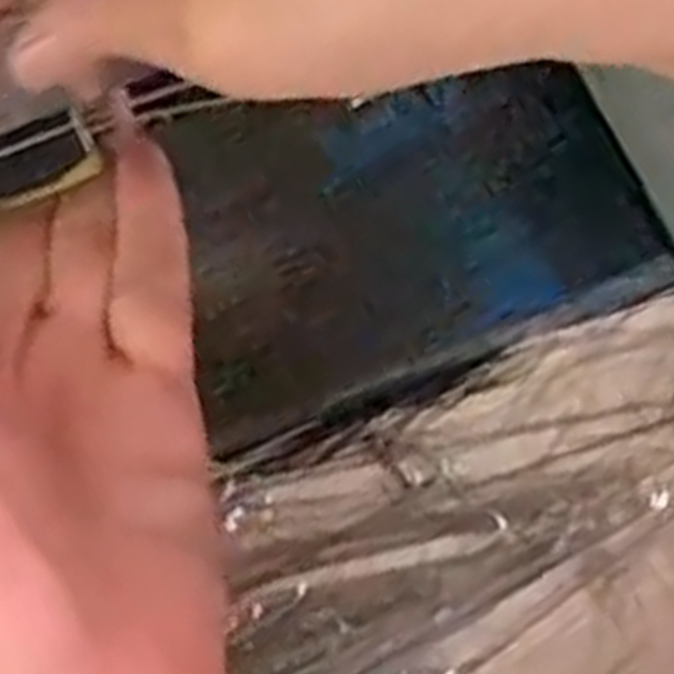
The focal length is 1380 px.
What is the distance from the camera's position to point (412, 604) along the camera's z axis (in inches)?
17.09

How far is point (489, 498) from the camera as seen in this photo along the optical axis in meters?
0.45

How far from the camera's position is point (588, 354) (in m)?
0.46

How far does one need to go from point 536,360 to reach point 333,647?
118 millimetres

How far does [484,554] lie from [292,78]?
0.753ft

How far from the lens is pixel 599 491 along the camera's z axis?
1.481 ft

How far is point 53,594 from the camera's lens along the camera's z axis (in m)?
0.26

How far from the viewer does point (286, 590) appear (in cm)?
42.8

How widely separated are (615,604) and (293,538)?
0.331 ft

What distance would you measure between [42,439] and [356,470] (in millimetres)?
183

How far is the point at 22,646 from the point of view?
0.807ft

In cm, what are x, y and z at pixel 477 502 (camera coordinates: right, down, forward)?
(4.4, 5.2, 44.7)

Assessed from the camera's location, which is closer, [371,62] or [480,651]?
[371,62]

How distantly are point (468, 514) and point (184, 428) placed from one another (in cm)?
17.5

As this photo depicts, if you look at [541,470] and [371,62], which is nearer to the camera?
[371,62]

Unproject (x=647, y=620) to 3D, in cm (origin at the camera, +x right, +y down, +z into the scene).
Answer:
(9.5, 8.6, 44.1)

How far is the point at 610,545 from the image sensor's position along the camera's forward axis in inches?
17.59

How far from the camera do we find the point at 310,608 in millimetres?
426

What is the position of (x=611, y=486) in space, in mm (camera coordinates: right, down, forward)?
(87, 47, 453)

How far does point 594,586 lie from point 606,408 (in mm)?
58
